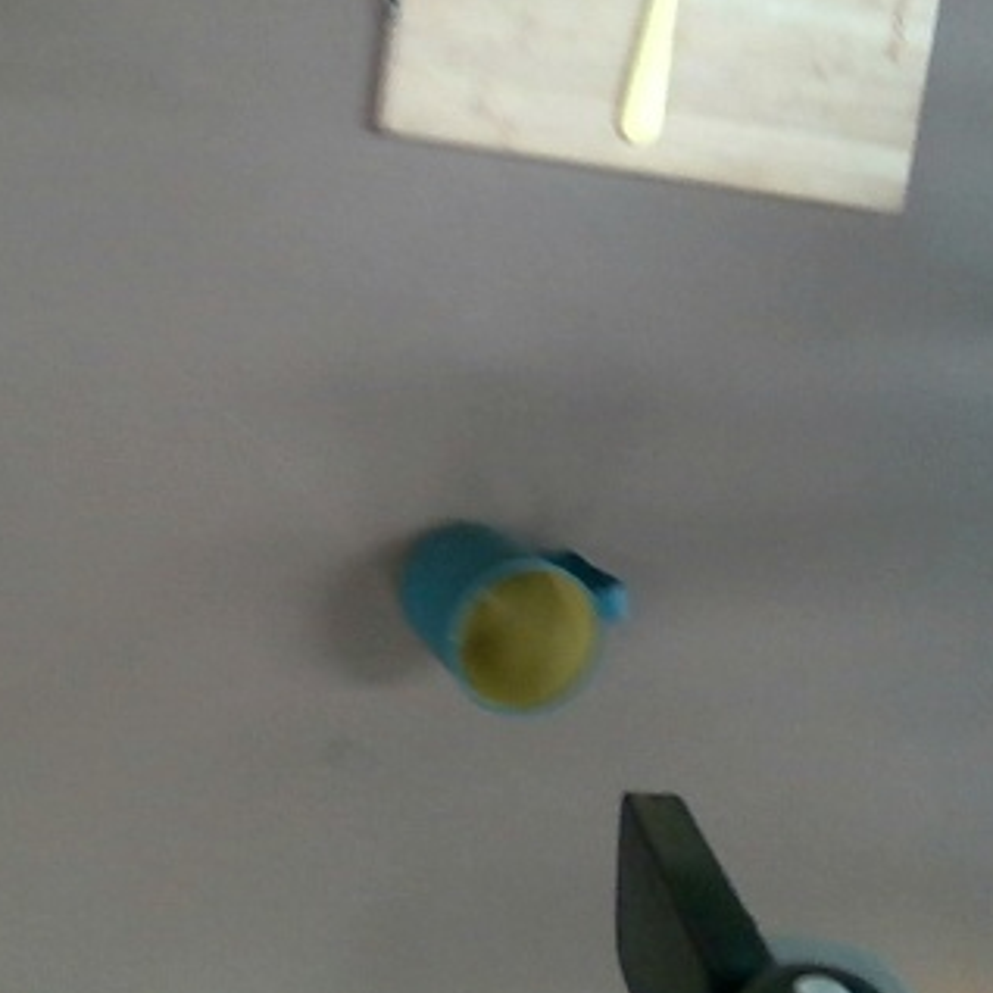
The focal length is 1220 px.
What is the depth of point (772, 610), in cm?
76.6
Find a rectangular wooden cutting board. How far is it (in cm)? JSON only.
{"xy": [810, 1], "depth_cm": 68.8}
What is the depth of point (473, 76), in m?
0.64
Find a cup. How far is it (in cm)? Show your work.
Position in the image: (510, 616)
Endpoints: (411, 556), (592, 667)
Apparent size = sqrt((592 - 411)**2 + (667 - 556)**2) = 212 px
True size ~ 11.5 cm
Depth = focal length * true size / apparent size = 1220 * 11.5 / 212 = 66.2 cm
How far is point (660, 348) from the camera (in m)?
0.72
